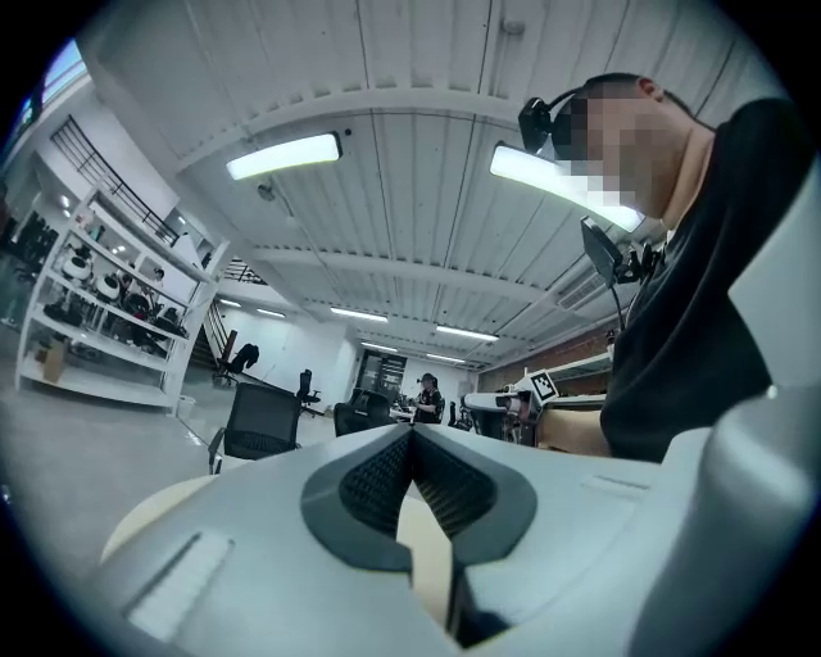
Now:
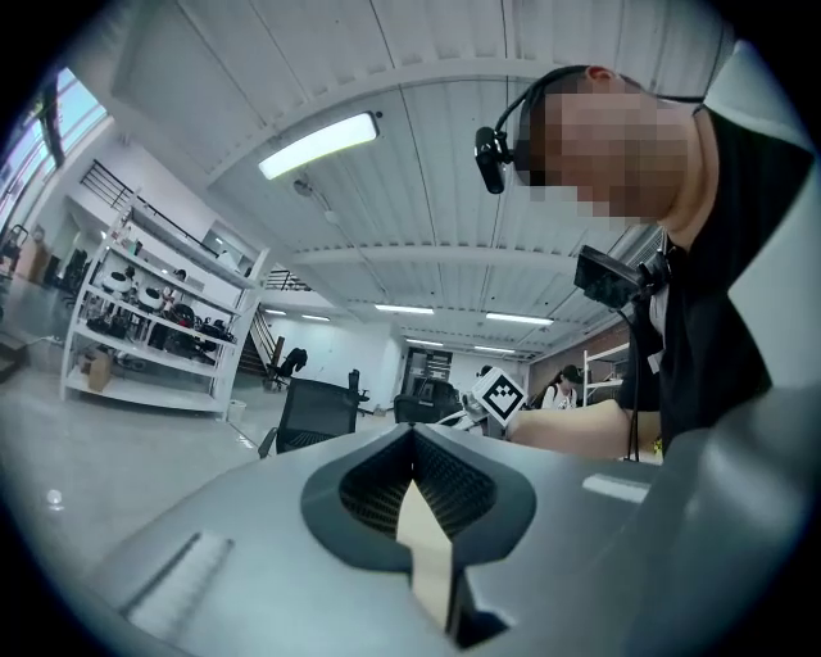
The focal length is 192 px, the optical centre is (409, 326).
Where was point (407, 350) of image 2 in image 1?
[362, 353]
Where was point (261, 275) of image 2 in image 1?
[217, 270]
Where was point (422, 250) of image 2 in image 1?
[379, 262]
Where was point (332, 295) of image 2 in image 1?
[289, 293]
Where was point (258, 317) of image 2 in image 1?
[212, 308]
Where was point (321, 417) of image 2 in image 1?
[268, 419]
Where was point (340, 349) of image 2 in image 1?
[294, 347]
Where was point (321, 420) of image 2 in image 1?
[267, 422]
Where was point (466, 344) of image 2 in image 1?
[419, 351]
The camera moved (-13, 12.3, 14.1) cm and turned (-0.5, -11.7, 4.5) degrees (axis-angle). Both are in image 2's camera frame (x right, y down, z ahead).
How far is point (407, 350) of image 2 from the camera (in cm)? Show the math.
In image 1: (362, 353)
Lens distortion: small
Without the rotation = (362, 353) rotated by (0.5, 11.7, -4.5) degrees = (404, 353)
Disparity in x = 404 − 407 = -3 px, too small to triangulate
Depth ≈ 528.9 cm
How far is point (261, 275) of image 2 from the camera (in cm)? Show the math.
In image 1: (217, 270)
Lens distortion: too large to triangulate
Depth ≈ 253.5 cm
